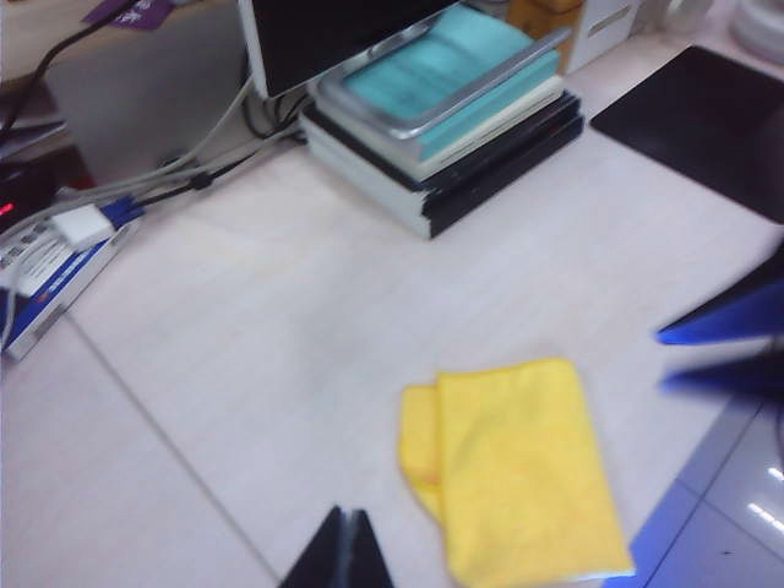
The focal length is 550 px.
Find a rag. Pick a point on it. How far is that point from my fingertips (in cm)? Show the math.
Where the fingertips would meet: at (348, 518), depth ≈ 9.5 cm
Rag: at (515, 471), depth ≈ 43.6 cm
Ahead = object depth - fingertip depth = 43.6 - 9.5 = 34.1 cm
Right of the fingertips ≈ 9.7 cm
Down from the fingertips ≈ 9.9 cm
Straight-line distance = √(ahead² + right² + down²) = √(34.1² + 9.7² + 9.9²) = 36.8 cm
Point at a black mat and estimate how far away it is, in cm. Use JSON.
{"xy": [697, 123], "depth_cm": 76.1}
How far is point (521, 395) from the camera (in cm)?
47.5
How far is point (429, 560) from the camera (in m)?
0.41
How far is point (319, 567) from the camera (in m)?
0.08
